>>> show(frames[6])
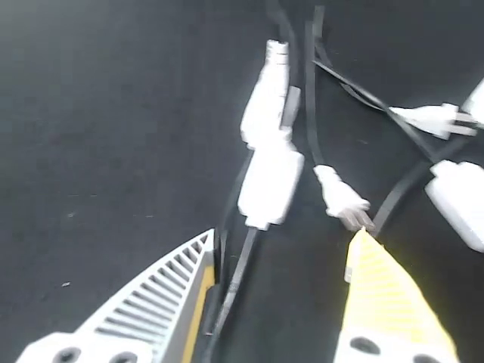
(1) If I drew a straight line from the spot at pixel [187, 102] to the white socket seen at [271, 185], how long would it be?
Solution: About 10.2cm.
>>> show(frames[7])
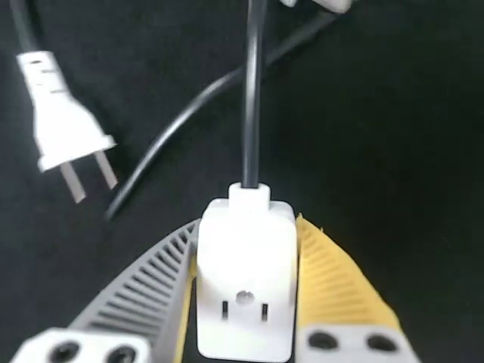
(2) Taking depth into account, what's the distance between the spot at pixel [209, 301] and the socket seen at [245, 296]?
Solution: About 1.2cm.
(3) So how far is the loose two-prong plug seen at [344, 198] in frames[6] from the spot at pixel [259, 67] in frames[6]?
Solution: About 12.8cm.
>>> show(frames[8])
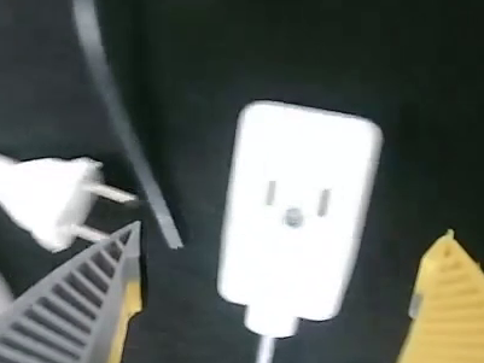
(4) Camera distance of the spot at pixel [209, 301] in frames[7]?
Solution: About 11.1cm.
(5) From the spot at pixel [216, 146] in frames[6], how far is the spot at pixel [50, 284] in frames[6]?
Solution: About 14.4cm.
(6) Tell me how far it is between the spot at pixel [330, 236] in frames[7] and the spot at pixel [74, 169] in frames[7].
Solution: About 11.3cm.
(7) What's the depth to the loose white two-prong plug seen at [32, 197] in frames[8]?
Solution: About 14.4cm.
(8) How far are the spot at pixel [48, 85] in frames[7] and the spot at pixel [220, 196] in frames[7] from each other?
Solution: About 7.5cm.
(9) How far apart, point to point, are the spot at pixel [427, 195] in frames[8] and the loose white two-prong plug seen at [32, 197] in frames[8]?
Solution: About 10.4cm.
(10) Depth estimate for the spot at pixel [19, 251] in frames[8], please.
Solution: About 15.9cm.
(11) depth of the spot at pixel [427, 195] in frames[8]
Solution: About 14.6cm.
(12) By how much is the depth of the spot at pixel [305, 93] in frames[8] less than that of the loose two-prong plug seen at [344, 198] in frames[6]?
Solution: 6.3cm.
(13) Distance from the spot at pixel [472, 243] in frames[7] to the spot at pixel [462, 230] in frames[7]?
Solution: About 1.0cm.
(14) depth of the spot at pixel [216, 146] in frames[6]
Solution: About 24.8cm.
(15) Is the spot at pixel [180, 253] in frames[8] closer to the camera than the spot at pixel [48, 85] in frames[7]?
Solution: No.
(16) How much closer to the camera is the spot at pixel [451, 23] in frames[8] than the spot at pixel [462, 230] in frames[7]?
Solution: 2.5cm.
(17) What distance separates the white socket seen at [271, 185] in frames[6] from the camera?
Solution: About 21.5cm.
